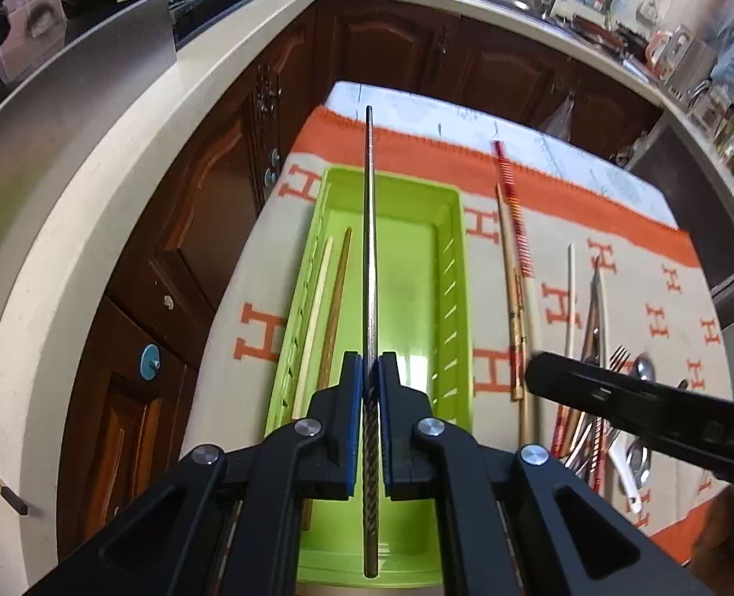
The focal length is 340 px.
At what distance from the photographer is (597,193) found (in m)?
0.39

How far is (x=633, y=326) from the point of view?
294 millimetres

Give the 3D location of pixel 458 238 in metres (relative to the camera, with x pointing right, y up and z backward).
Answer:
(0.072, 0.046, -0.252)

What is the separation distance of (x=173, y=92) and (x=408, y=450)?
0.32 m

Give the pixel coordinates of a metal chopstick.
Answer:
(369, 255)

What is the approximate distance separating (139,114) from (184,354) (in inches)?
10.58

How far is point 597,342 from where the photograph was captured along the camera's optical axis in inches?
10.64

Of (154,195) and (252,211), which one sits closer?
(154,195)

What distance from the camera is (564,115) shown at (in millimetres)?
767

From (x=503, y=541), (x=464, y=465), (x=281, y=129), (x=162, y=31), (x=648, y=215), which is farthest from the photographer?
(x=281, y=129)

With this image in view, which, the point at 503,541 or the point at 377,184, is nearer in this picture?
the point at 503,541

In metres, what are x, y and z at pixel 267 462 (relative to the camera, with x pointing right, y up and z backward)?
(-0.022, -0.037, -0.066)

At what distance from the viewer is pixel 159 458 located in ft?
0.94

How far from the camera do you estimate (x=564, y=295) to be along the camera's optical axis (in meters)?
0.30

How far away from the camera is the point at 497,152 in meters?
0.39

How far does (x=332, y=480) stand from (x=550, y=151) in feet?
1.75

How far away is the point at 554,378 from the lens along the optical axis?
0.12 meters

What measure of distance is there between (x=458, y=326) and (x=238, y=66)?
35.8 cm
